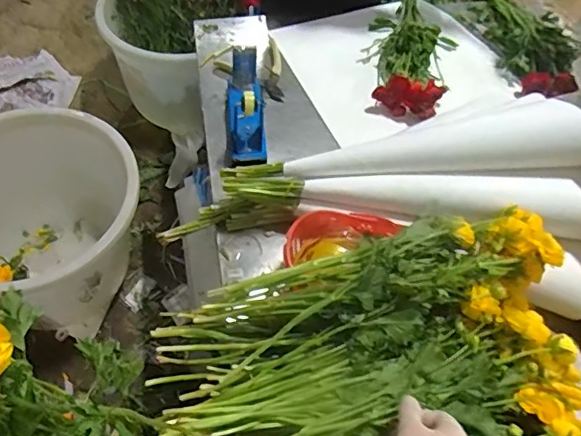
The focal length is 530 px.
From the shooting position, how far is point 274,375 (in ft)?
2.15

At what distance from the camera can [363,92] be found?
1049mm

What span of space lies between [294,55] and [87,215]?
0.97m

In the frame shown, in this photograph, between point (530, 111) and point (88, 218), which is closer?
point (530, 111)

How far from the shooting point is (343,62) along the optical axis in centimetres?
109.0

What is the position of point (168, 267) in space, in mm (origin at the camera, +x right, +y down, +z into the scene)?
(-388, 154, 1620)

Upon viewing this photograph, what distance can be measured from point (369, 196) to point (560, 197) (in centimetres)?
23.9

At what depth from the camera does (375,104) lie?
1.04 metres

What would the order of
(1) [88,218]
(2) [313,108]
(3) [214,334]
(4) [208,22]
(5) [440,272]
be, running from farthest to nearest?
1. (1) [88,218]
2. (4) [208,22]
3. (2) [313,108]
4. (3) [214,334]
5. (5) [440,272]

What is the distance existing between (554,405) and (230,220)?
1.573 feet

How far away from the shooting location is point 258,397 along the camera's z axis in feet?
2.10

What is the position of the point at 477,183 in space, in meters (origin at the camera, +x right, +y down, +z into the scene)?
(0.253, -0.049, 0.796)

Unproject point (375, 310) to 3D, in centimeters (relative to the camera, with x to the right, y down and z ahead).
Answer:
(9.8, 11.1, 66.7)

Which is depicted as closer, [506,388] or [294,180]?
[506,388]

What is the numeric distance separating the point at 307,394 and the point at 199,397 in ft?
0.44

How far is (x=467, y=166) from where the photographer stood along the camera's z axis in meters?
0.79

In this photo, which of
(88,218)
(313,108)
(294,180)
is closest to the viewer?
(294,180)

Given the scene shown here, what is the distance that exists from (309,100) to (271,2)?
359mm

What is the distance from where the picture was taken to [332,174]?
813mm

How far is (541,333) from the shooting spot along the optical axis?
0.69m

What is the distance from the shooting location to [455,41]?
3.802 feet

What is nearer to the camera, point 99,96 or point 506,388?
point 506,388

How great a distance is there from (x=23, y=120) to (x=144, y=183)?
0.56 m
